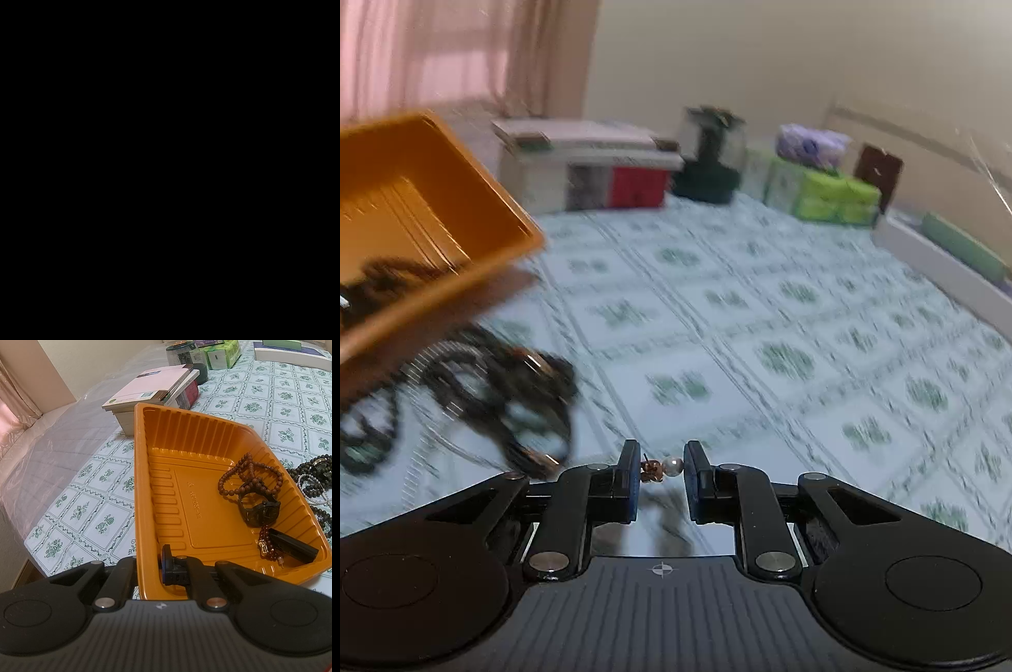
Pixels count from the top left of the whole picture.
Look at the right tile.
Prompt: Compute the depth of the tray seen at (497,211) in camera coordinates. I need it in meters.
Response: I'd estimate 0.295 m.

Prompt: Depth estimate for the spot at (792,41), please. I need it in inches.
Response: It's roughly 51.9 in from the lens.

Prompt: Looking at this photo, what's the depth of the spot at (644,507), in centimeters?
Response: The depth is 16.8 cm.

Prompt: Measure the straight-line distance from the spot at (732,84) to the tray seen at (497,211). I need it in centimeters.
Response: ~146.8 cm

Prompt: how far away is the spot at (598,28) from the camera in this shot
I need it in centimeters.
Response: Its depth is about 100.4 cm.

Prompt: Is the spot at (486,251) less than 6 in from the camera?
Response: Nope.

